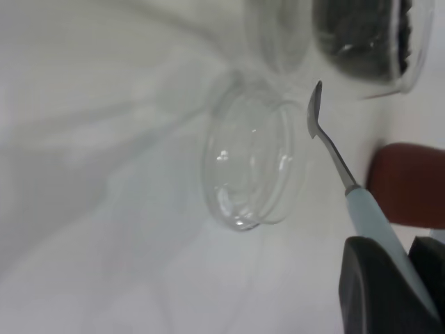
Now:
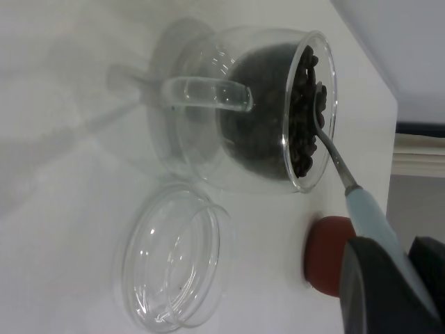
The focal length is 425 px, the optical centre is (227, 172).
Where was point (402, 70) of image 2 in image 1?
out of view
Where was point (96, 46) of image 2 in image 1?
out of view
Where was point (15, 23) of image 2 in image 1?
out of view
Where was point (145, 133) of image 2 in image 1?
[222, 24]
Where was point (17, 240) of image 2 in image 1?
[109, 115]
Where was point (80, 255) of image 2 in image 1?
[165, 142]
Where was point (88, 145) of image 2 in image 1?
[170, 27]
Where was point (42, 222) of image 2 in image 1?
[131, 101]
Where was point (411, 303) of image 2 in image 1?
on the gripper
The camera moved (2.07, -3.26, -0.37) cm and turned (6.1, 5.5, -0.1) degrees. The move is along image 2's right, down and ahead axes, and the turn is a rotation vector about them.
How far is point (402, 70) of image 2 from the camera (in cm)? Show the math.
Same point in image 1: out of view, so can't triangulate
Estimated depth ≈ 75.1 cm
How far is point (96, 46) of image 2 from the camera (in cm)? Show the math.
Same point in image 1: out of view, so can't triangulate
Estimated depth ≈ 20.0 cm
